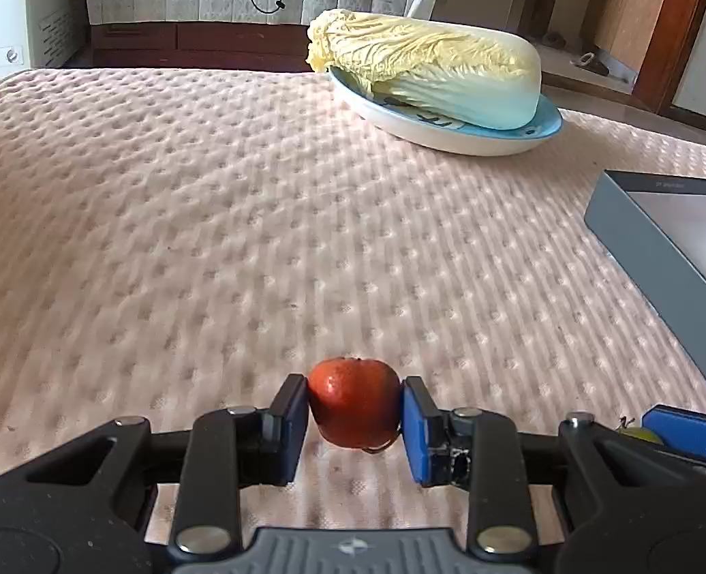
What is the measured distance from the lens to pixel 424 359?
22.3 cm

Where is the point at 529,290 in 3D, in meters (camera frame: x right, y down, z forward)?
(0.097, 0.002, 0.268)

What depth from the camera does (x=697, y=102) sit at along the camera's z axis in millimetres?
2270

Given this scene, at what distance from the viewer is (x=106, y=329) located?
0.206 metres

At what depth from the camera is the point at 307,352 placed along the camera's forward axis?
217 millimetres

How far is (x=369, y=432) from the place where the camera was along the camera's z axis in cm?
14.6

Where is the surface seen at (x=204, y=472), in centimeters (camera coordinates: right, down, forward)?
(-2.5, 3.1, 7.9)

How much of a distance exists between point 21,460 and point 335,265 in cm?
17.6

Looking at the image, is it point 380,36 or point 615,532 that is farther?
point 380,36

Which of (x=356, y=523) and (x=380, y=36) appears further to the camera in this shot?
(x=380, y=36)

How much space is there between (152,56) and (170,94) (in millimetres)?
1433

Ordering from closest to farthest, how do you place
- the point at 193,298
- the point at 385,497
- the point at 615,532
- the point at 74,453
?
1. the point at 615,532
2. the point at 74,453
3. the point at 385,497
4. the point at 193,298

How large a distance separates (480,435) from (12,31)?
176.5cm

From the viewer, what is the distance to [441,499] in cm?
17.3

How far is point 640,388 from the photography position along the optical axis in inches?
8.86

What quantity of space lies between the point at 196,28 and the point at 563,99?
1.705m

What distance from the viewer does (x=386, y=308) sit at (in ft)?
0.802

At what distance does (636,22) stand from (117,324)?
3.385 meters

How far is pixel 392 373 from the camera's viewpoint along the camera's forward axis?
152 mm

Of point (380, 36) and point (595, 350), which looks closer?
point (595, 350)

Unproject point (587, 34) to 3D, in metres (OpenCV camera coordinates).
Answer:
(1.681, -1.790, 3.029)

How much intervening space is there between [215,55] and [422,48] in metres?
1.437

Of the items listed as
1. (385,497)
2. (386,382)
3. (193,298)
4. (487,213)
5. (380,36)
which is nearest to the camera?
(386,382)
